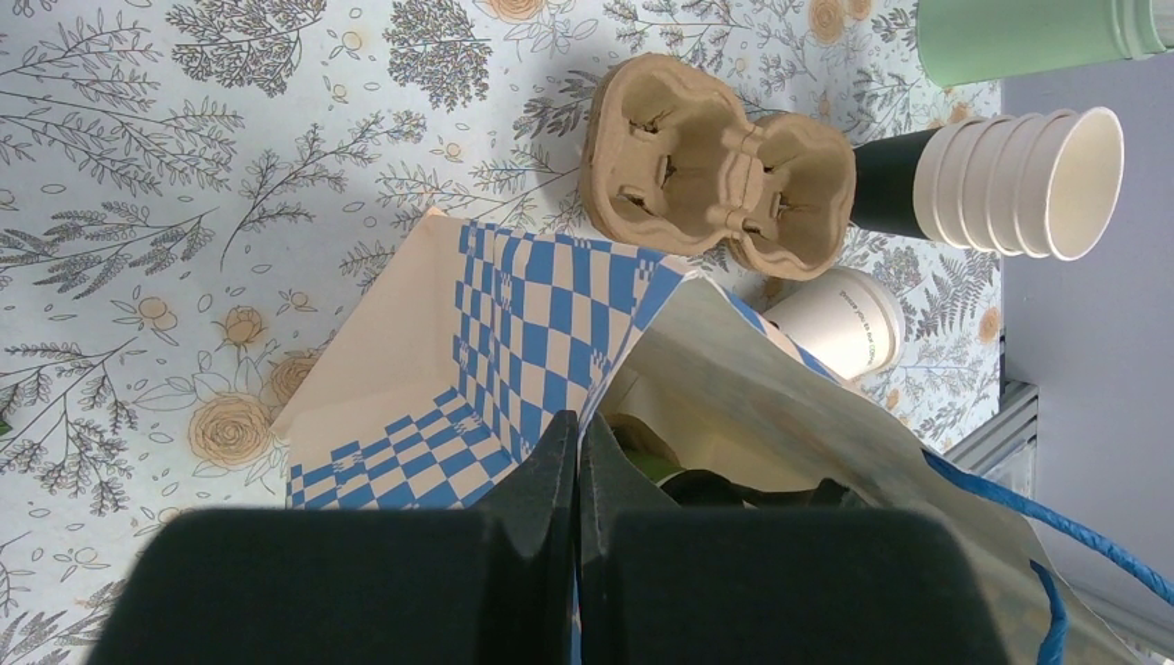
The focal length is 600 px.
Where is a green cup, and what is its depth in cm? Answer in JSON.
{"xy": [989, 40], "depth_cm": 47.4}
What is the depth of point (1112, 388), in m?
0.69
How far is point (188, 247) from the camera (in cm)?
28.5
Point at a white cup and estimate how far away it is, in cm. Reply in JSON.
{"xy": [1073, 166], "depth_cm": 36.1}
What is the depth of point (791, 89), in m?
0.46
